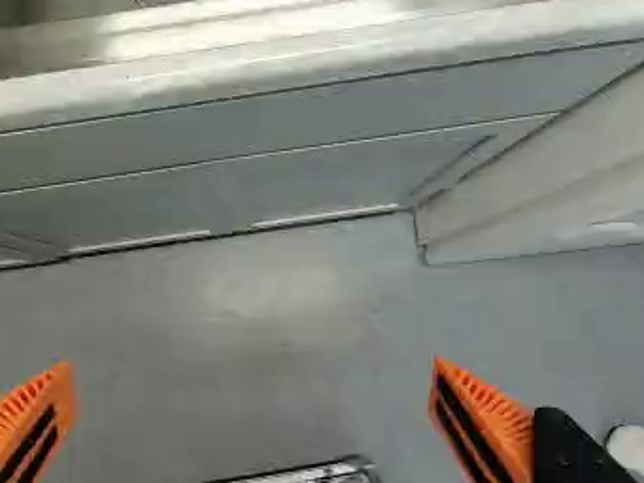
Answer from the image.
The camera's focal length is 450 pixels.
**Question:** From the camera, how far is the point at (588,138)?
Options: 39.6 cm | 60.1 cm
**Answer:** 60.1 cm

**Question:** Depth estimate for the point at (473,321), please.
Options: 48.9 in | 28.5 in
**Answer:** 48.9 in

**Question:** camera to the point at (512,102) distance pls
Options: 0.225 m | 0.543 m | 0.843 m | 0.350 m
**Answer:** 0.543 m

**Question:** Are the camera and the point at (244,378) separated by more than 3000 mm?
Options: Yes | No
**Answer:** No

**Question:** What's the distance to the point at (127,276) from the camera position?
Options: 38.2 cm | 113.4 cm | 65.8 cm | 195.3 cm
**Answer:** 113.4 cm

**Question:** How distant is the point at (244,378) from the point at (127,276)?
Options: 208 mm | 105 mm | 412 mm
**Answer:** 412 mm

